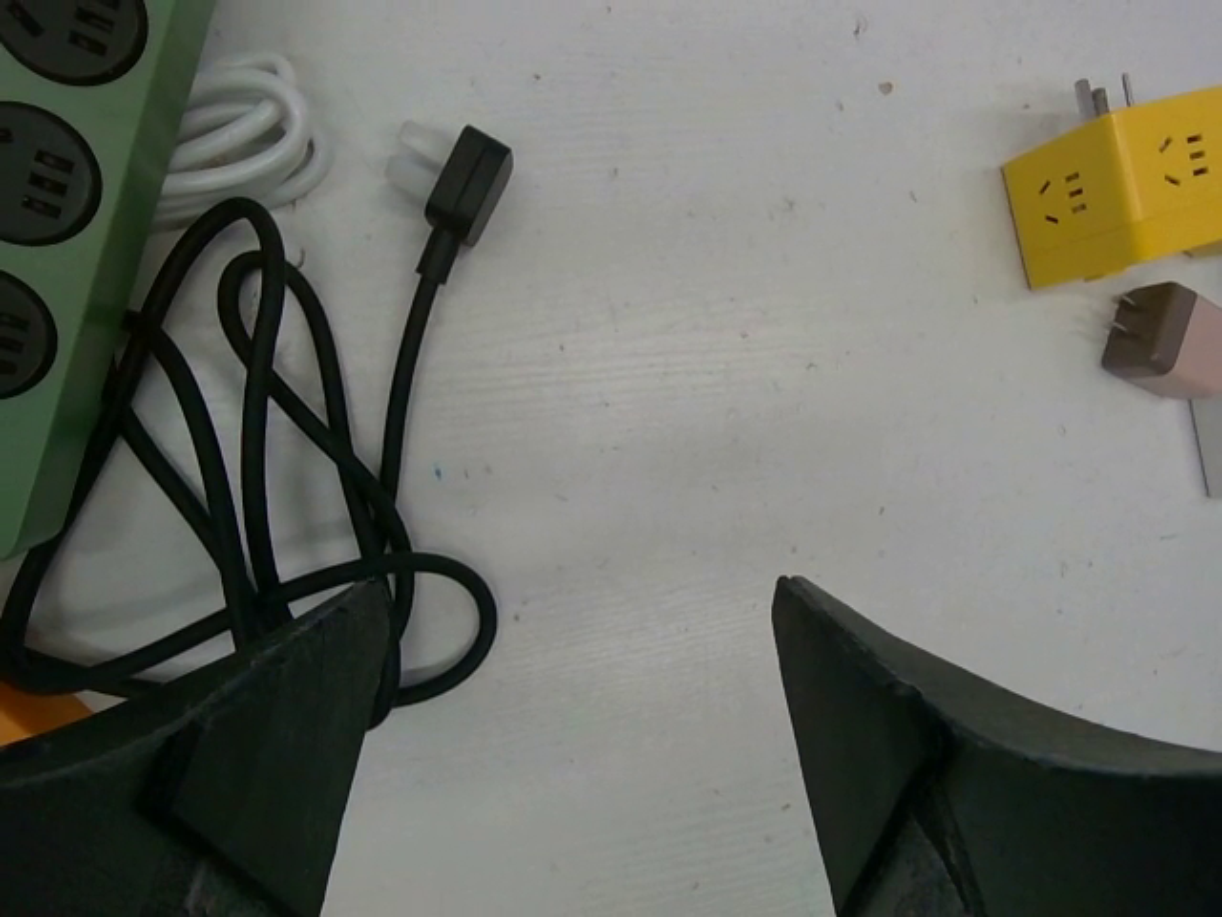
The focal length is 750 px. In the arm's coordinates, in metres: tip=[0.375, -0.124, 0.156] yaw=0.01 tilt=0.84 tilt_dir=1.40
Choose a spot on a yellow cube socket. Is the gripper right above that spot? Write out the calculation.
Yellow cube socket: at (1121, 191)
Where the gripper would land: (520, 521)
Gap right in the image ~ 0.222 m
Gap up in the image ~ 0.127 m
Image right, in the arm's axes = (cos(yaw), sin(yaw)) = (cos(0.01), sin(0.01)) = (1.000, 0.010)
Image up, in the arm's axes = (-sin(yaw), cos(yaw)) = (-0.010, 1.000)
Move = gap right * image right + gap up * image up = 0.222 * (1.000, 0.010) + 0.127 * (-0.010, 1.000) = (0.221, 0.129) m
New position = tip + move = (0.375, -0.124) + (0.221, 0.129) = (0.596, 0.005) m
Distance to move = sqrt(0.221**2 + 0.129**2) = 0.256 m
Lined up (within 0.02 m)? 0.256 >= 0.02, so no
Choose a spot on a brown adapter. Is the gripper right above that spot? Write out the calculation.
Brown adapter: at (1165, 344)
Where the gripper would land: (520, 521)
Gap right in the image ~ 0.280 m
Gap up in the image ~ 0.075 m
Image right, in the arm's axes = (cos(yaw), sin(yaw)) = (cos(0.01), sin(0.01)) = (1.000, 0.010)
Image up, in the arm's axes = (-sin(yaw), cos(yaw)) = (-0.010, 1.000)
Move = gap right * image right + gap up * image up = 0.280 * (1.000, 0.010) + 0.075 * (-0.010, 1.000) = (0.279, 0.078) m
New position = tip + move = (0.375, -0.124) + (0.279, 0.078) = (0.654, -0.046) m
Distance to move = sqrt(0.279**2 + 0.078**2) = 0.290 m
Lined up (within 0.02 m)? 0.290 >= 0.02, so no
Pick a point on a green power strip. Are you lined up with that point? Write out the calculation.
Green power strip: at (96, 71)
Where the gripper would land: (520, 521)
Gap right in the image ~ -0.120 m
Gap up in the image ~ 0.128 m
Image right, in the arm's axes = (cos(yaw), sin(yaw)) = (cos(0.01), sin(0.01)) = (1.000, 0.010)
Image up, in the arm's axes = (-sin(yaw), cos(yaw)) = (-0.010, 1.000)
Move = gap right * image right + gap up * image up = -0.120 * (1.000, 0.010) + 0.128 * (-0.010, 1.000) = (-0.121, 0.127) m
New position = tip + move = (0.375, -0.124) + (-0.121, 0.127) = (0.254, 0.003) m
Distance to move = sqrt((-0.121)**2 + 0.127**2) = 0.175 m
Lined up (within 0.02 m)? 0.175 >= 0.02, so no
